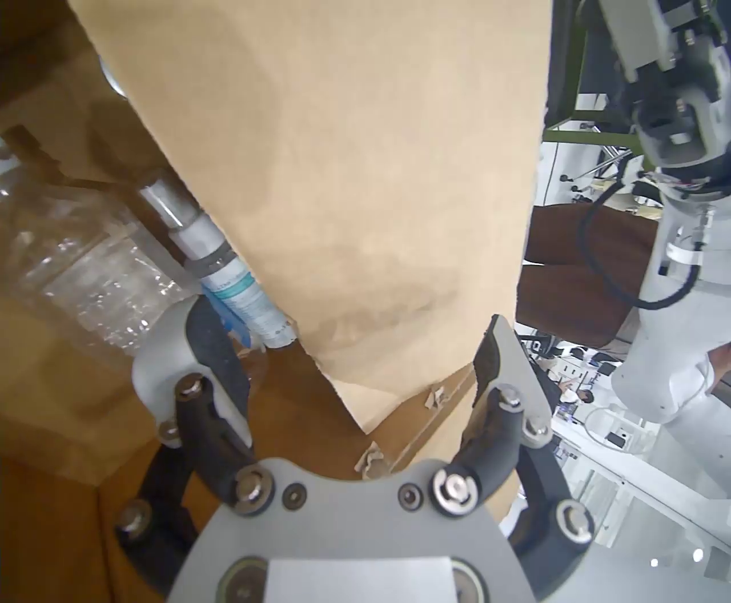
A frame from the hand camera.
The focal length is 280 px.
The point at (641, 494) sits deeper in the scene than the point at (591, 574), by 0.46 metres.
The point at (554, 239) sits 0.77 metres from the camera.
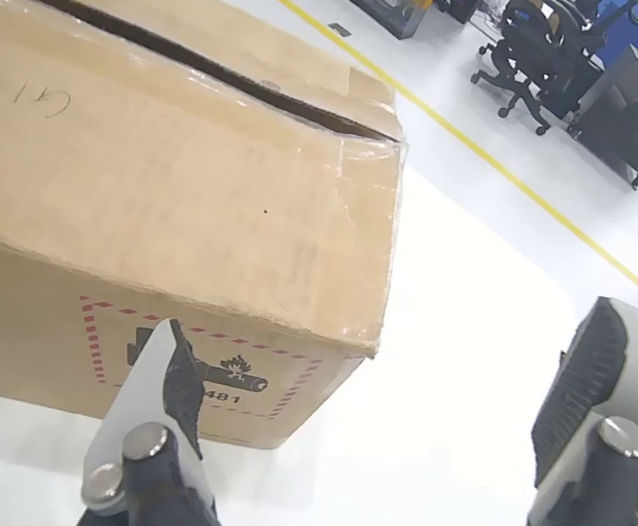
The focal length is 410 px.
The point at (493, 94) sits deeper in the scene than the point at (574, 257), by 0.93 metres.
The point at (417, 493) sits 0.30 metres from the camera.
